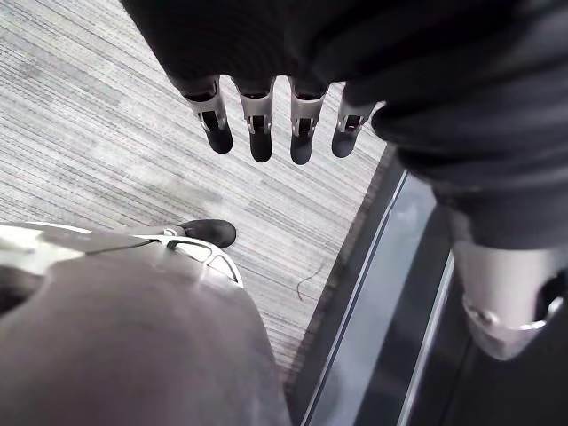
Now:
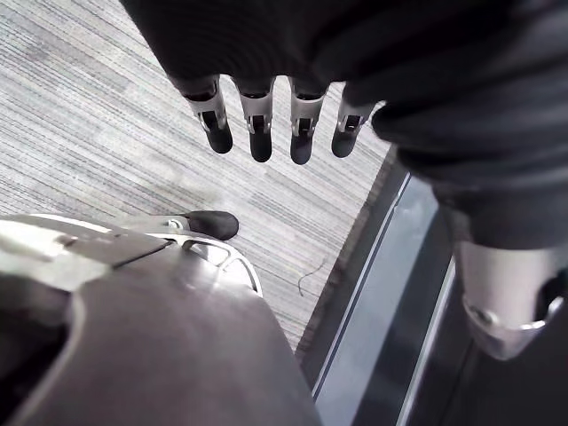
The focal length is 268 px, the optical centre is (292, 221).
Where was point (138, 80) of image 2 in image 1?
[131, 93]
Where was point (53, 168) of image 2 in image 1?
[51, 183]
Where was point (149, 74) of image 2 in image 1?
[143, 87]
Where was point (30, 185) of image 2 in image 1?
[29, 201]
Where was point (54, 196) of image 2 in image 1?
[53, 211]
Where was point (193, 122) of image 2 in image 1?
[187, 132]
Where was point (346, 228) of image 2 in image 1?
[343, 232]
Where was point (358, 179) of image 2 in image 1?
[353, 183]
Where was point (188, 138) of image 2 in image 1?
[183, 149]
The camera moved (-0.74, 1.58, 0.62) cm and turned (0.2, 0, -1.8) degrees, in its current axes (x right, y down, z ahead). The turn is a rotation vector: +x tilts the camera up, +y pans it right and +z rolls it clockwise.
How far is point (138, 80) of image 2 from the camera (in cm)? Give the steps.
In image 1: (131, 93)
Lens distortion: small
With the camera's turn undone = (131, 93) rotated by (-0.2, 0, 1.8) degrees = (135, 89)
Shift in y = 89 - 80 = 9 px, too small to triangulate
Estimated depth ≈ 52.3 cm
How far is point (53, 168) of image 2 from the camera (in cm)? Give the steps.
In image 1: (51, 183)
Lens distortion: small
With the camera's turn undone = (51, 183) rotated by (-0.2, 0, 1.8) degrees = (52, 176)
Shift in y = 176 - 168 = 8 px, too small to triangulate
Estimated depth ≈ 48.4 cm
